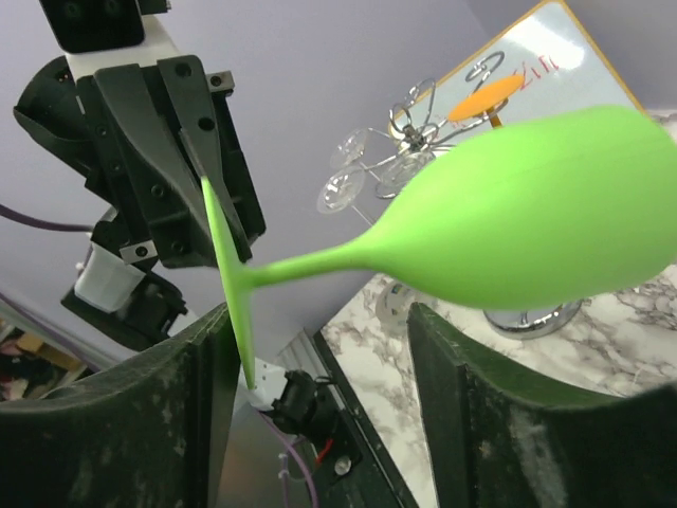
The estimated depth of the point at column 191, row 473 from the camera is 0.095 metres.
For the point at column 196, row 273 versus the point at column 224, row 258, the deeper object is the point at column 196, row 273.
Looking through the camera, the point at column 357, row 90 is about 0.842 metres away.
